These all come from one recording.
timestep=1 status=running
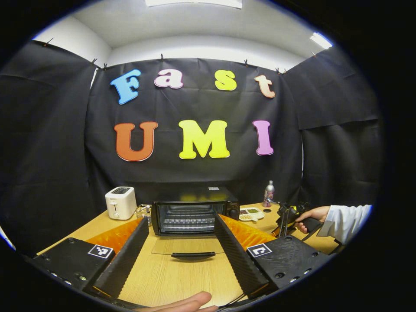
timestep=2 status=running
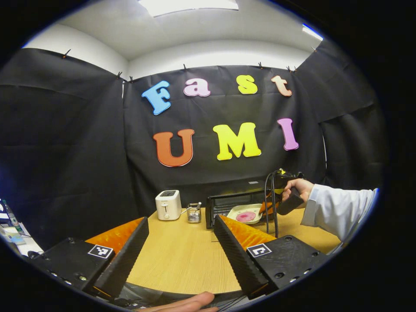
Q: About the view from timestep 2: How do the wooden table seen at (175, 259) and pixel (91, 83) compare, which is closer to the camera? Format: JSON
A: {"value": "wooden table seen at (175, 259)"}
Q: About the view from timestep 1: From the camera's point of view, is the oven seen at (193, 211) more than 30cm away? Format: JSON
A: {"value": true}
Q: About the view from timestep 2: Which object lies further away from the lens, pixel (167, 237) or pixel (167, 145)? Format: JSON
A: {"value": "pixel (167, 145)"}
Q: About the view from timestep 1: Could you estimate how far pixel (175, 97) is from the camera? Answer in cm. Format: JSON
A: {"value_cm": 85.6}
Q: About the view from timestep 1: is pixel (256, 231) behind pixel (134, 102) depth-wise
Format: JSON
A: {"value": false}
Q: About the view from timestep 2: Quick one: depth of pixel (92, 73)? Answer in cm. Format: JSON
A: {"value_cm": 56.0}
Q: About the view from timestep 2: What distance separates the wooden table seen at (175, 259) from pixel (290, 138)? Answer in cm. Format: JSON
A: {"value_cm": 109.6}
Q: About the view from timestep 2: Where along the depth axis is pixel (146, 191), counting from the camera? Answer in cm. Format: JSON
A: {"value_cm": 94.3}
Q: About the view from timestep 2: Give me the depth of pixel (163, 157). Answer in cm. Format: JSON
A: {"value_cm": 94.5}
